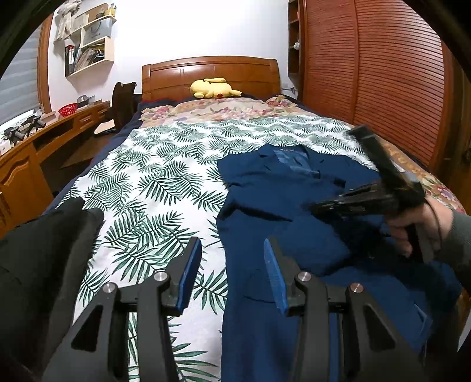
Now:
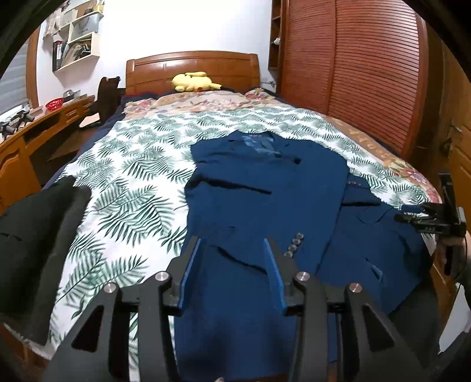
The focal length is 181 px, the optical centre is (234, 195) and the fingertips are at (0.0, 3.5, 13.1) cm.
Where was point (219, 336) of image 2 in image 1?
out of view
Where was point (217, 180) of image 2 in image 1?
[254, 209]
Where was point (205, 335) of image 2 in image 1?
out of view
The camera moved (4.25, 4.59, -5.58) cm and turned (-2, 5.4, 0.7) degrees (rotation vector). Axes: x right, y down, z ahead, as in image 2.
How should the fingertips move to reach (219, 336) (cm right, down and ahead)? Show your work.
In image 1: out of view, so can't triangulate
Depth ≈ 13.9 cm
Right of the camera ≈ -1.5 cm
Down from the camera ≈ 14.0 cm
From the fingertips = (right, down, depth) - fingertips = (-1.5, 14.0, 13.9) - (0.0, 3.5, 13.1) = (-1.5, 10.5, 0.8) cm
Is that point where the fingertips would close? no
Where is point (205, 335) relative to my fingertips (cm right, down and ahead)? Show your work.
In image 1: out of view, so can't triangulate
Depth ≈ 13.7 cm
Right of the camera ≈ -2.9 cm
Down from the camera ≈ 13.8 cm
From the fingertips = (right, down, depth) - fingertips = (-2.9, 13.8, 13.7) - (0.0, 3.5, 13.1) = (-2.9, 10.3, 0.6) cm
Is that point where the fingertips would close? no
